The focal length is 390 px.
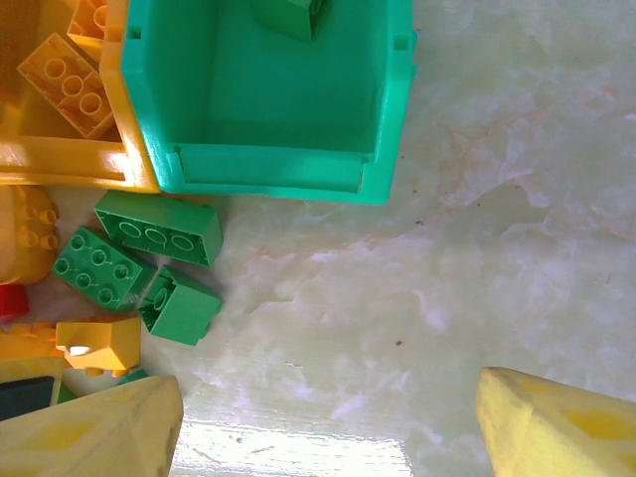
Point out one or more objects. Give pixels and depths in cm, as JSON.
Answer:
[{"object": "green brick", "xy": [288, 16], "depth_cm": 22.5}, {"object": "green bin", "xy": [267, 169], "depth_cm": 19.7}]

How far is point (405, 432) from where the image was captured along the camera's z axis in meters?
0.222

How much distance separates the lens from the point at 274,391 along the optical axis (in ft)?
0.751

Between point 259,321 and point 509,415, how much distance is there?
0.173 m

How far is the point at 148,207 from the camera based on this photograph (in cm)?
21.0

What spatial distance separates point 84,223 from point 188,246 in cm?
8.1

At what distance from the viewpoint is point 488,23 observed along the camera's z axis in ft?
0.787

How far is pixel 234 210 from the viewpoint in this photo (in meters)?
0.240

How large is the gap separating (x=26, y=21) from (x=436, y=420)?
0.354m

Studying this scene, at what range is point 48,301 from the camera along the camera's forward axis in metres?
0.242

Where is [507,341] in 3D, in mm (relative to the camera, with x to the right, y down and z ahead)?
(108, 59, 223)

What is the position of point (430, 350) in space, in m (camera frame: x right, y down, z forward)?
(0.064, 0.065, 0.225)

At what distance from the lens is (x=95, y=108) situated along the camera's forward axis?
0.734 feet

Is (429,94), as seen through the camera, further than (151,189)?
Yes

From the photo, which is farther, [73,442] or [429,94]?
[429,94]

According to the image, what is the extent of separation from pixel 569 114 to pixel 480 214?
3.23 inches

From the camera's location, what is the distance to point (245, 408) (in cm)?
22.9

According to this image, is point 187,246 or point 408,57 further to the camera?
point 187,246
